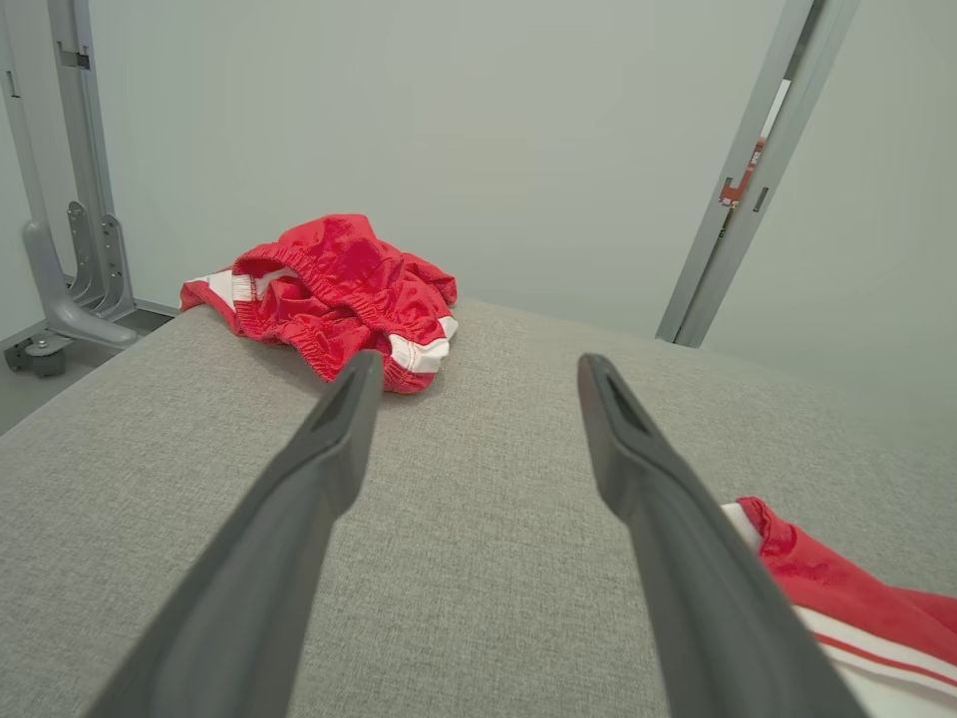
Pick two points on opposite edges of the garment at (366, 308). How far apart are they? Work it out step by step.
True span ≈ 16.8 cm
Endpoints: (249, 251), (448, 349)
Span in the image = √((448 - 249)² + (349 - 251)²) = 222 px
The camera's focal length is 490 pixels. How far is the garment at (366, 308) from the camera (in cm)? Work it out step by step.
Depth = focal length × true span / span in the image = 490 × 16.8 / 222 = 37.1 cm
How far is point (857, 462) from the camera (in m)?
0.35
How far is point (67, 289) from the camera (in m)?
0.82
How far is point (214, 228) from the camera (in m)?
0.85
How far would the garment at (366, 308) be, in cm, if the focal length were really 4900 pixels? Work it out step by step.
Depth = focal length × true span / span in the image = 4900 × 16.8 / 222 = 370.8 cm
